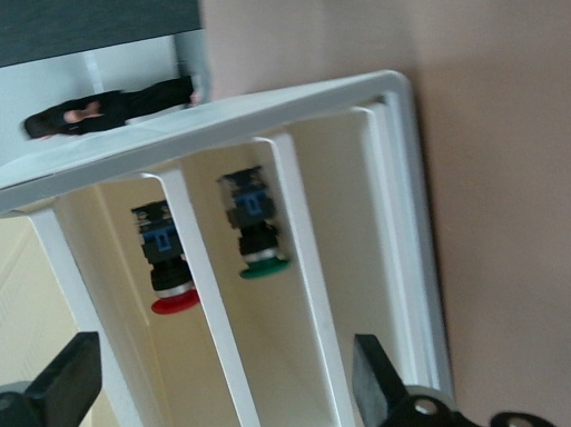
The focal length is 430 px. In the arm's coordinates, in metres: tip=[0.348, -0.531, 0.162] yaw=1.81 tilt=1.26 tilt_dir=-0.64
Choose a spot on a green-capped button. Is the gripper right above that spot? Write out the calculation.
Green-capped button: pixel (253, 229)
Going straight down, the gripper lands at: (543, 227)
Error right in the image ≈ -0.119 m
Error up in the image ≈ -0.072 m
Image right, in the arm's axes = (cos(yaw), sin(yaw)) = (cos(1.81), sin(1.81)) = (-0.237, 0.972)
Image up, in the arm's axes = (-sin(yaw), cos(yaw)) = (-0.972, -0.237)
Move = error right * image right + error up * image up = -0.119 * (-0.237, 0.972) + (-0.072) * (-0.972, -0.237) = (0.098, -0.099) m
New position = tip + move = (0.348, -0.531) + (0.098, -0.099) = (0.446, -0.630) m
Distance to move = sqrt(0.098^2 + (-0.099)^2) = 0.139 m
Lined up (within 0.02 m)? 0.139 >= 0.02, so no
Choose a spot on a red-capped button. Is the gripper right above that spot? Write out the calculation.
Red-capped button: pixel (164, 262)
Going straight down, the gripper lands at: (543, 227)
Error right in the image ≈ -0.120 m
Error up in the image ≈ -0.077 m
Image right, in the arm's axes = (cos(yaw), sin(yaw)) = (cos(1.81), sin(1.81)) = (-0.237, 0.972)
Image up, in the arm's axes = (-sin(yaw), cos(yaw)) = (-0.972, -0.237)
Move = error right * image right + error up * image up = -0.120 * (-0.237, 0.972) + (-0.077) * (-0.972, -0.237) = (0.103, -0.098) m
New position = tip + move = (0.348, -0.531) + (0.103, -0.098) = (0.451, -0.629) m
Distance to move = sqrt(0.103^2 + (-0.098)^2) = 0.142 m
Lined up (within 0.02 m)? 0.142 >= 0.02, so no
